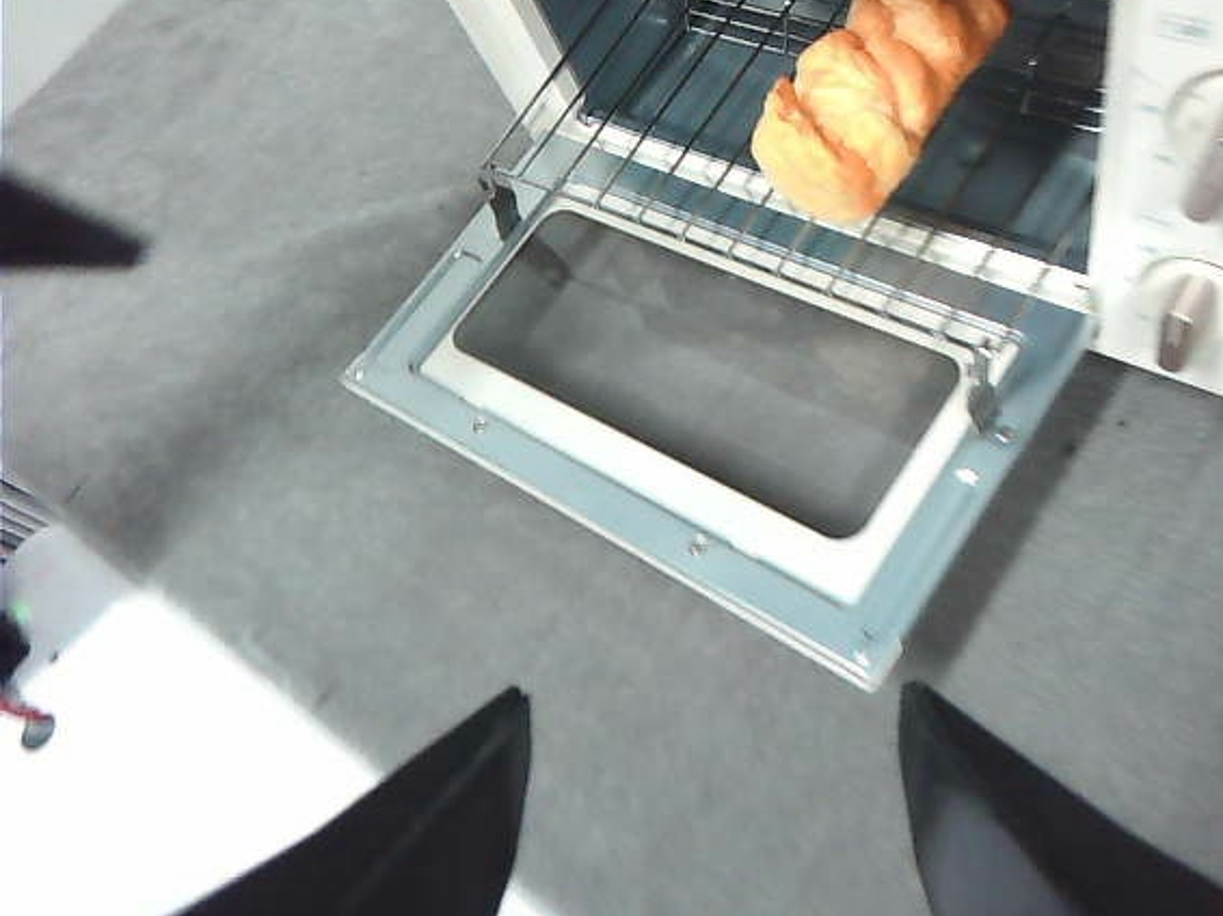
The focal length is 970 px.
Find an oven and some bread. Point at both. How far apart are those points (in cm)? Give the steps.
Oven: pixel (781, 400), depth ~ 43.8 cm
Bread: pixel (843, 128), depth ~ 33.9 cm
Difference in the image plane ~ 8.7 cm
Depth difference = 43.8 - 33.9 = 9.9 cm
Distance = sqrt(difference in the image plane**2 + depth difference**2) = sqrt(8.7**2 + 9.9**2) = 13.2 cm
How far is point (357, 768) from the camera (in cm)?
41.5
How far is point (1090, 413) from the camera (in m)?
0.393
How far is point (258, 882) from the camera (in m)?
0.079
